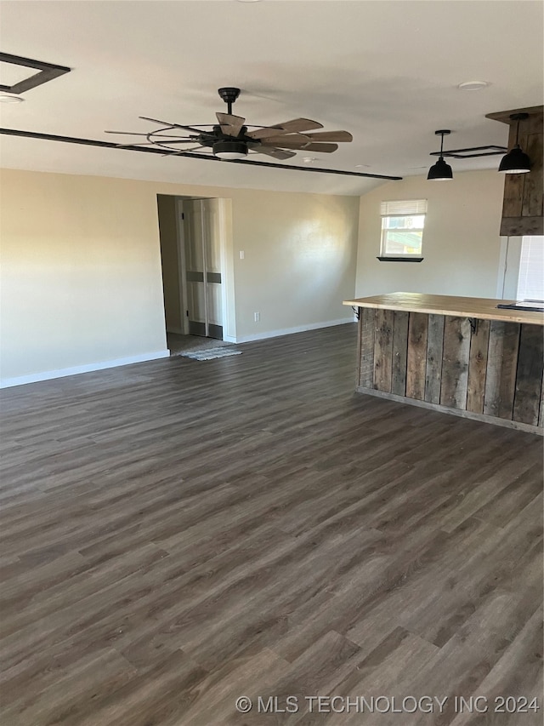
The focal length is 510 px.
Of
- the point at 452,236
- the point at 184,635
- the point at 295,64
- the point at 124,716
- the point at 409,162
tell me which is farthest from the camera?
the point at 452,236

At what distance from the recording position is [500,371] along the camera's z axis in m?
4.17

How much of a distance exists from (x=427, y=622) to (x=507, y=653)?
0.30 m

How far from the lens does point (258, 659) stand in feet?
6.31

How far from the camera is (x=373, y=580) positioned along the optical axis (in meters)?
2.34

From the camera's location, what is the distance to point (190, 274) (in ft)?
26.5

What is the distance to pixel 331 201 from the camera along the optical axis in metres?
8.52

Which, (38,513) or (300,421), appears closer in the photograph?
(38,513)

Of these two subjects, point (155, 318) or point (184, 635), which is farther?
point (155, 318)

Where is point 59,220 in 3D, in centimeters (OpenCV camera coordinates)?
(-229, -154, 548)

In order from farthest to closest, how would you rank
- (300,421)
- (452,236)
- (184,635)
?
(452,236)
(300,421)
(184,635)

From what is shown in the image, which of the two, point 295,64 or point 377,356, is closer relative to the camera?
point 295,64

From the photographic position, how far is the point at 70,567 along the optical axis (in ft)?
8.09

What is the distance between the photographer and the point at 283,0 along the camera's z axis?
201 centimetres

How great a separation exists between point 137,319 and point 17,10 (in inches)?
176

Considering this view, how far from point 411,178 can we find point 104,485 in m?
6.96

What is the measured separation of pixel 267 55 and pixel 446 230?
6002 mm

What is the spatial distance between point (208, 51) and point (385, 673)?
286 centimetres

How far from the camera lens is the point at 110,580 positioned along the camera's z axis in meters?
2.36

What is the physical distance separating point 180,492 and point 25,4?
8.33ft

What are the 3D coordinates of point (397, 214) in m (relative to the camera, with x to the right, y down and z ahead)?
(2.09, -2.48, 8.48)

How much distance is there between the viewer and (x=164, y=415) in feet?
14.9

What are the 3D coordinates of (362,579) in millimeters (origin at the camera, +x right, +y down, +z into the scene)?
(419, 1000, 2357)
